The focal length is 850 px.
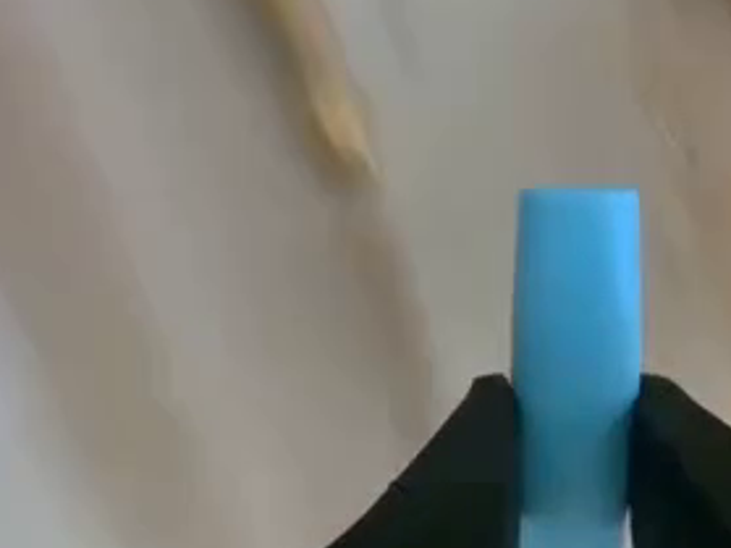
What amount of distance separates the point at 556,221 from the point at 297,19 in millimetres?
62

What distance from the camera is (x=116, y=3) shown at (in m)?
0.145

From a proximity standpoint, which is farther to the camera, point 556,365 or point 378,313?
point 378,313

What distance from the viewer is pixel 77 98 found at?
150 millimetres

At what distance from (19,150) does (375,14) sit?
0.067 m

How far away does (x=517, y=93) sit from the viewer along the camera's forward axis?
0.128 m

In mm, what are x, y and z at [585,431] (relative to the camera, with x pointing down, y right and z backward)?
(18, 25, -95)

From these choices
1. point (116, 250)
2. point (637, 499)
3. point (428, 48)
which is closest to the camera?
point (637, 499)

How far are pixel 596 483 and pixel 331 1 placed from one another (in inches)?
3.25

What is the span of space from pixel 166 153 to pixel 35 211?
1.07 inches

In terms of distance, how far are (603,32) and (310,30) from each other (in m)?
0.045

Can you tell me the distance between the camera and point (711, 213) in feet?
0.402

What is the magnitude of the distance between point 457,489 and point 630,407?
0.029 metres

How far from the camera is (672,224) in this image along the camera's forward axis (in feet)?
0.409

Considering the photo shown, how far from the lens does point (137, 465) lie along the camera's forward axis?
0.162m

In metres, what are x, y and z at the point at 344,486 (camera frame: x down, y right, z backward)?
(0.037, -0.003, -0.151)

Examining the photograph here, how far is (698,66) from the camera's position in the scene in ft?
0.390

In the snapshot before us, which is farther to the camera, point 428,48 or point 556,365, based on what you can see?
point 428,48

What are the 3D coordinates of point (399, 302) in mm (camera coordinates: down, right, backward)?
(5, 6, -141)

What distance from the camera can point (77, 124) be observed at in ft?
0.497

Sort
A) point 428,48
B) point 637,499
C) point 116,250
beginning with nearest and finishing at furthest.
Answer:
point 637,499
point 428,48
point 116,250

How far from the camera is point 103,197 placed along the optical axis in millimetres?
153
